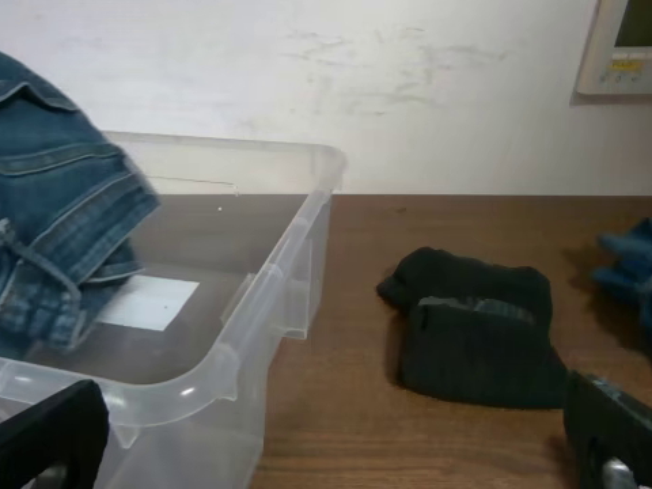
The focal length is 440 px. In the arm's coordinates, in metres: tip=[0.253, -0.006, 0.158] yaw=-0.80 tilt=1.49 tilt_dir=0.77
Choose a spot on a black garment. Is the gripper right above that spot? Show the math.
Black garment: pixel (477, 359)
Where the gripper would land: below the picture
Gap right in the picture ≈ 0.113 m
Gap up in the picture ≈ 0.164 m
Picture right, in the arm's axes = (cos(yaw), sin(yaw)) = (cos(-0.80), sin(-0.80)) = (0.697, -0.717)
Picture up, in the arm's axes = (-sin(yaw), cos(yaw)) = (0.717, 0.697)
Move = gap right × picture right + gap up × picture up = 0.113 × (0.697, -0.717) + 0.164 × (0.717, 0.697) = (0.196, 0.033) m
New position = tip + move = (0.253, -0.006) + (0.196, 0.033) = (0.449, 0.027) m
Length of the move = √(0.196² + 0.033²) = 0.199 m
Lined up (within 0.02 m)? 0.199 ≥ 0.02, so no
